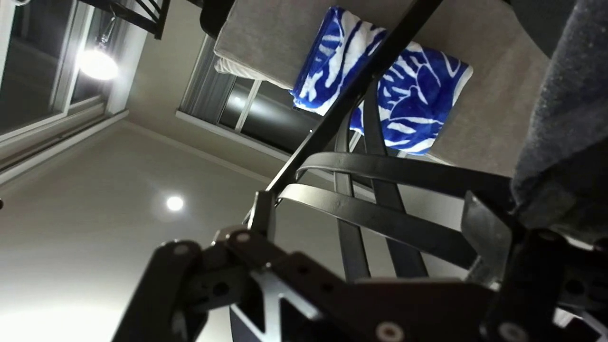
Pixel column 178, row 235 is how far from the camera?
[A] 2.89 m
[B] 1.49 m
A
depth from camera for pixel column 73, row 146
[A] 1.41 m
[B] 3.13 m
[C] 2.10 m
B
So how far away from us is pixel column 144, row 148 in this picture?
[A] 1.85 m
[B] 3.89 m
[C] 17.19 m
[D] 8.18 m
B
Which is closer to the camera if you compare pixel column 103, row 256 and pixel column 143, row 43?
[A] pixel column 143, row 43
[B] pixel column 103, row 256
B
Find how much deeper pixel column 227, row 98 is than pixel column 69, row 46 in this image.
[A] 1.67 m
[B] 0.78 m
A
what is distance between pixel column 73, row 146 and pixel column 144, row 148
[A] 1.94 m
[B] 1.25 m
[C] 0.52 m
[D] 0.81 m
D
How much distance lies between pixel column 178, row 235 and pixel column 227, row 98, point to point?
[A] 7.34 m
[B] 3.89 m
[C] 2.07 m
C
